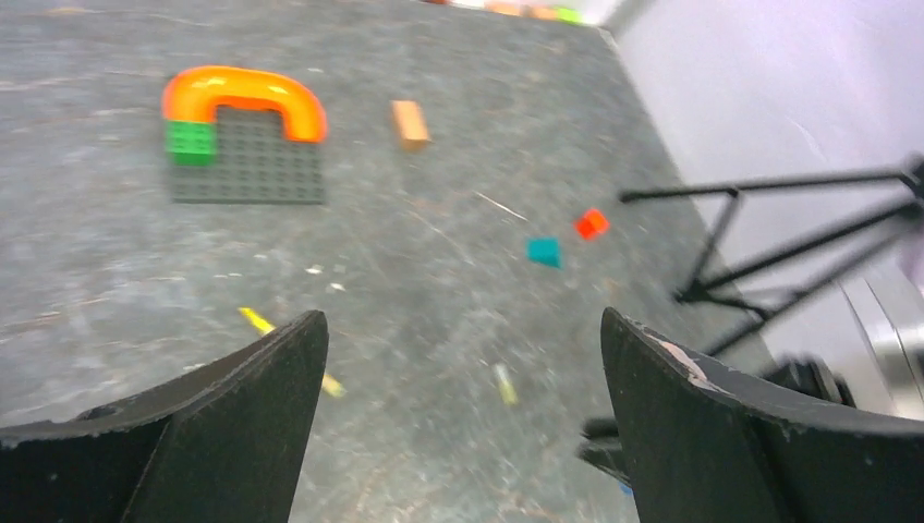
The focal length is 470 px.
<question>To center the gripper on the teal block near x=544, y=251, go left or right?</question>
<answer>right</answer>
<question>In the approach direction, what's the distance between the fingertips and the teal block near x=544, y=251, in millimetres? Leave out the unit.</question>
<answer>271</answer>
